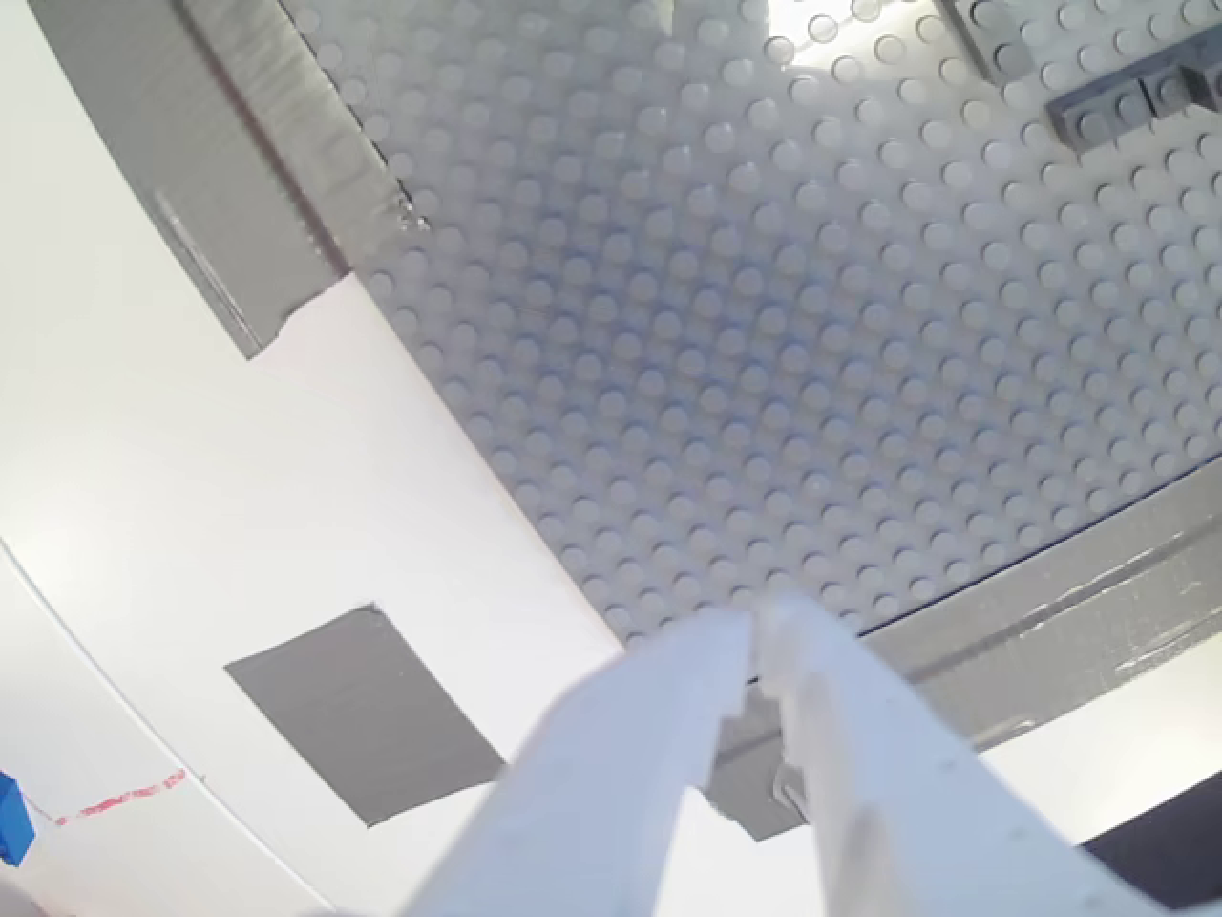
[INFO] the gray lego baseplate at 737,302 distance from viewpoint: 18.0 centimeters
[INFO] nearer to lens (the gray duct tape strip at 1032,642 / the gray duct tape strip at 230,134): the gray duct tape strip at 230,134
